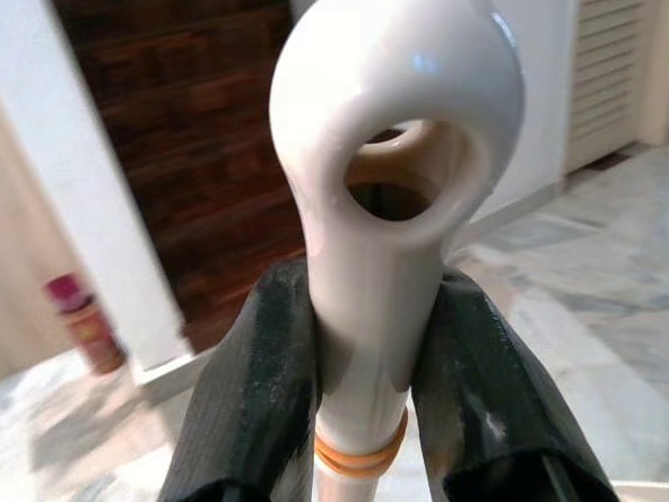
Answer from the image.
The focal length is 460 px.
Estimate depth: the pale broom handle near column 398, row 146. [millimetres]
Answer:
approx. 67 millimetres
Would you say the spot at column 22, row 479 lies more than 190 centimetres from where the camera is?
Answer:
no
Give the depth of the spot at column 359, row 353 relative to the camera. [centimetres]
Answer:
approx. 7.7 centimetres
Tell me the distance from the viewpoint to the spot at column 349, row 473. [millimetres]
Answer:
approx. 110 millimetres
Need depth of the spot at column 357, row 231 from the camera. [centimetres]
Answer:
approx. 6.1 centimetres
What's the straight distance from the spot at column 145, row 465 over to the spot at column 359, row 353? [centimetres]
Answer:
approx. 104.9 centimetres
